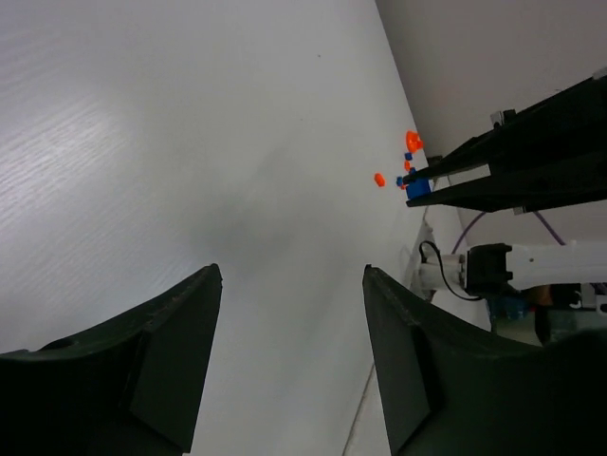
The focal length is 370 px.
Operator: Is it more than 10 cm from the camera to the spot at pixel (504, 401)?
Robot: no
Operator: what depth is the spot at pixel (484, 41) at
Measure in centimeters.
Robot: 68.6 cm
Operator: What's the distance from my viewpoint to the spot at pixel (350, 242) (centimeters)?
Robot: 51.7 cm
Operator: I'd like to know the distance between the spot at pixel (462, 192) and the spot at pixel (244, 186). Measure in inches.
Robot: 7.8 in
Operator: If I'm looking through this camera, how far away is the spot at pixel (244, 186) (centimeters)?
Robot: 35.7 cm
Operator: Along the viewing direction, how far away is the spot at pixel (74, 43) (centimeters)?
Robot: 24.0 cm
